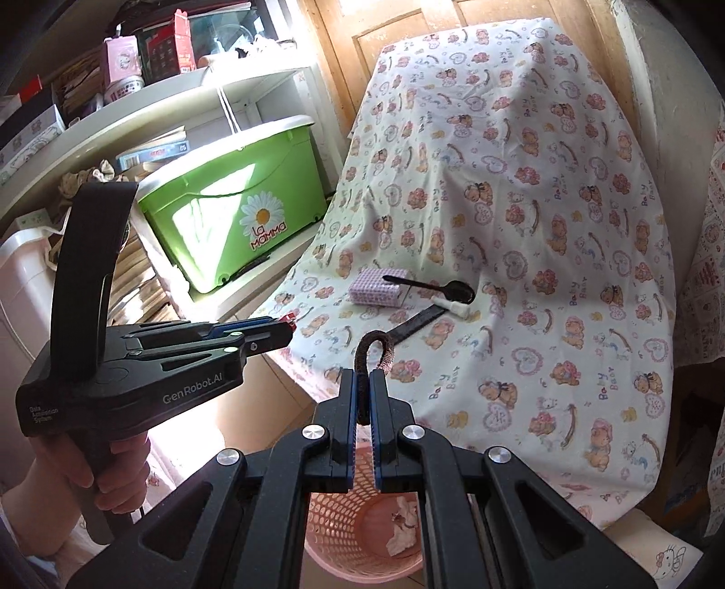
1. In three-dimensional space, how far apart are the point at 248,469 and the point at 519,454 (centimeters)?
Approximately 19.9 centimeters.
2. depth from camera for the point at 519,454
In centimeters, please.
Approximately 16.8 centimeters.
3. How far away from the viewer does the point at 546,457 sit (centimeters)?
Approximately 15.5 centimeters.
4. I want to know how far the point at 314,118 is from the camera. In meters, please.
Approximately 0.587 meters.
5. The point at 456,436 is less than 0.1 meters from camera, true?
No.
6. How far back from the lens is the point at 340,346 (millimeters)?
Approximately 329 millimeters.
